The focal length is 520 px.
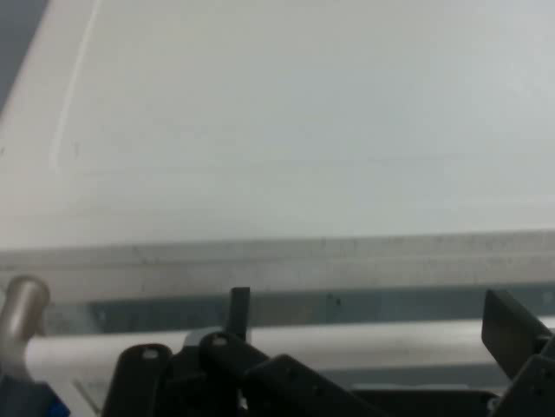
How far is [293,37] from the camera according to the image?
0.38 meters

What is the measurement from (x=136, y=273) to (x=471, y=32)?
0.28 metres

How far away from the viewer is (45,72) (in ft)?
1.16

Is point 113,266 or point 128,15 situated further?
point 128,15

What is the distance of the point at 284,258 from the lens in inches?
11.18

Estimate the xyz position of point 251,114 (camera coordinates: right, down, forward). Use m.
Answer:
(-0.017, -0.059, 0.330)

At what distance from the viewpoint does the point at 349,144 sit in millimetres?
313

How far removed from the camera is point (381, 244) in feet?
0.92

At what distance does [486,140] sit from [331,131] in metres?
0.09

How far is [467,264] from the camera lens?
0.29m

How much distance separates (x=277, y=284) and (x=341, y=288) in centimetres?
3.7

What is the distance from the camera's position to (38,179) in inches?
11.75

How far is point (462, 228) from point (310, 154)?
0.09 meters

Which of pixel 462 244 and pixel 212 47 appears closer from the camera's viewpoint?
pixel 462 244

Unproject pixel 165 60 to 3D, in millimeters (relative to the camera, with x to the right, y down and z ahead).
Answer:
(-77, -101, 362)

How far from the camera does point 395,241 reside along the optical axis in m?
0.28

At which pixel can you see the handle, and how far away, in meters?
(114, 348), 0.250 meters
